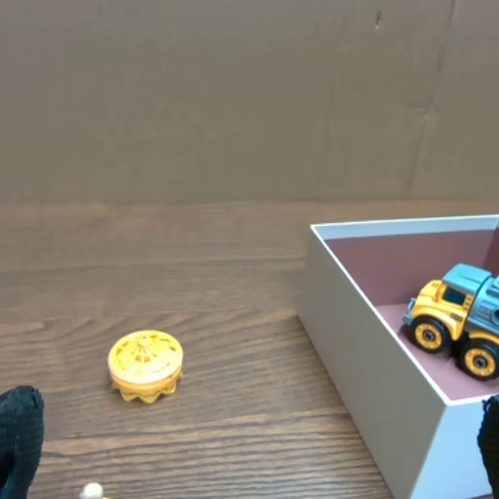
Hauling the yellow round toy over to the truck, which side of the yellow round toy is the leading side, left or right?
right
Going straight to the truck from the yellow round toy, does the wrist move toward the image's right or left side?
right
